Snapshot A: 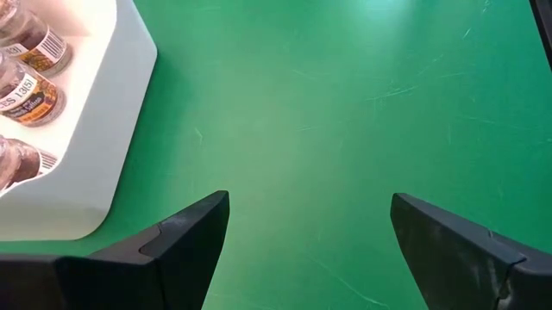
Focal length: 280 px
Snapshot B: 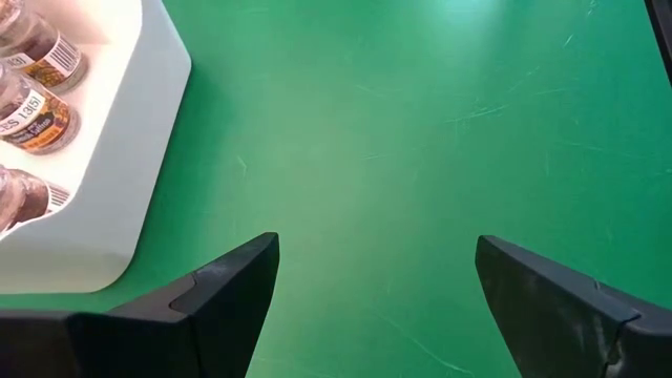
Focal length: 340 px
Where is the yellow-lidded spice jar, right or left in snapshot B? left
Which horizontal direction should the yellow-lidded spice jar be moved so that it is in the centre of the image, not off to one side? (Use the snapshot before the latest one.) right
